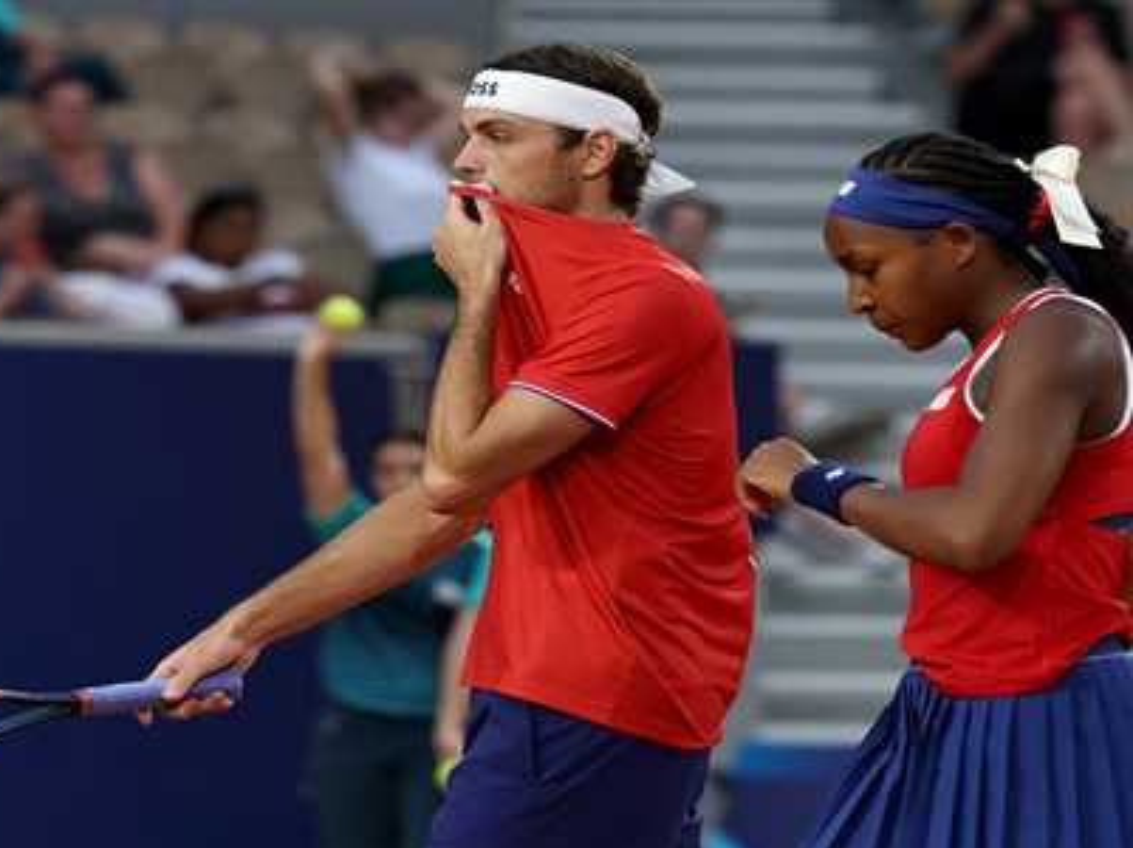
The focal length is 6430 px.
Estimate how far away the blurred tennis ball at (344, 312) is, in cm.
1617.2
